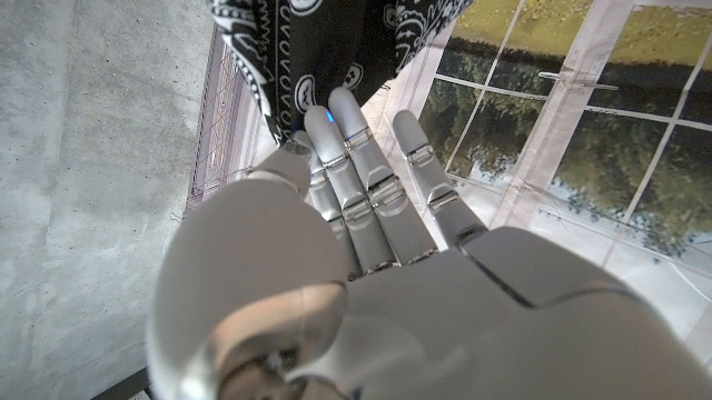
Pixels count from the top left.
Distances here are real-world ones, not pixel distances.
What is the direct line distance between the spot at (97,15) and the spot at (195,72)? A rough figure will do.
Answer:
Approx. 8 in
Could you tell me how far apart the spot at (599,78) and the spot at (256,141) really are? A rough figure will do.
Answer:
Approx. 24 in
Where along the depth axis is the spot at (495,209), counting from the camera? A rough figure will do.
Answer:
Approx. 13 in
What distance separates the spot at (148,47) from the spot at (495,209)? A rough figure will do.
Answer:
Approx. 32 in
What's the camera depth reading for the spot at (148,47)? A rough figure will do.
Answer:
Approx. 24 in
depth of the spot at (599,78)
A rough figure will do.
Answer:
Approx. 12 in
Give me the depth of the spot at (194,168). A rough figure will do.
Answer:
Approx. 27 in
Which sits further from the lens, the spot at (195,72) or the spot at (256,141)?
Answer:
The spot at (195,72)
